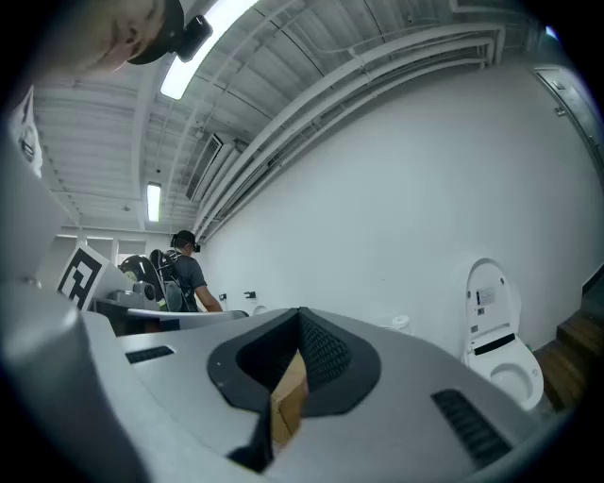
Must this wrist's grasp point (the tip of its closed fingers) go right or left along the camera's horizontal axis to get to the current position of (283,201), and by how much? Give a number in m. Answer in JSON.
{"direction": "left", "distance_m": 0.214}

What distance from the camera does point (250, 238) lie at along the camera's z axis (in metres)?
2.008

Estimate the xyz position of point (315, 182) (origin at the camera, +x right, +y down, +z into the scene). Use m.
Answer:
(0.128, -0.559, 1.349)

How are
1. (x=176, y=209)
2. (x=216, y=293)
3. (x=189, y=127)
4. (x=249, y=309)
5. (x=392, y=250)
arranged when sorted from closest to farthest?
1. (x=392, y=250)
2. (x=189, y=127)
3. (x=249, y=309)
4. (x=176, y=209)
5. (x=216, y=293)

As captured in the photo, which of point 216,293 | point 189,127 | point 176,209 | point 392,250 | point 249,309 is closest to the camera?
point 392,250

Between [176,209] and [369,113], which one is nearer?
[369,113]

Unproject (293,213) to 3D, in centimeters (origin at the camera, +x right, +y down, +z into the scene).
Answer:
(-9.3, -27.2, 150.5)

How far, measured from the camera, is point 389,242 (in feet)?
3.051

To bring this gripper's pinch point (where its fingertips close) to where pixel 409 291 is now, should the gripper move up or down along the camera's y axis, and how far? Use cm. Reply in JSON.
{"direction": "down", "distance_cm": 31.2}

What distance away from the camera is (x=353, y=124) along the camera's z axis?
1.108 m

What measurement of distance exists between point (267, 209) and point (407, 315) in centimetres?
180.3

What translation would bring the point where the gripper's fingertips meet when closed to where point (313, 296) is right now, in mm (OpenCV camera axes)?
(112, 492, 1185)

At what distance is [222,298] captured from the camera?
2.547 metres

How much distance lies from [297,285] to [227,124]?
1933 mm

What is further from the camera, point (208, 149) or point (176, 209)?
point (176, 209)

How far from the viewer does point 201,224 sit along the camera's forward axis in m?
2.693

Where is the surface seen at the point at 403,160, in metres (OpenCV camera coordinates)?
(0.758, -0.590, 0.864)

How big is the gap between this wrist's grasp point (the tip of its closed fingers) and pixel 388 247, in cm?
103.3

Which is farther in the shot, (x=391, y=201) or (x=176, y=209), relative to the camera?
(x=176, y=209)

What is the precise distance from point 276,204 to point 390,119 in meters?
1.473

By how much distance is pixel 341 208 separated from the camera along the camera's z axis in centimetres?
117.5

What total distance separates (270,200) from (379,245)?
4.513 feet

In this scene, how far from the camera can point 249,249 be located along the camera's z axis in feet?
6.597

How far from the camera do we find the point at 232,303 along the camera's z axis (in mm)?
2321

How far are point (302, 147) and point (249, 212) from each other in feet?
3.986

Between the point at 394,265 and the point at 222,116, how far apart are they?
2134 mm

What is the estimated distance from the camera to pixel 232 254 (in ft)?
7.721
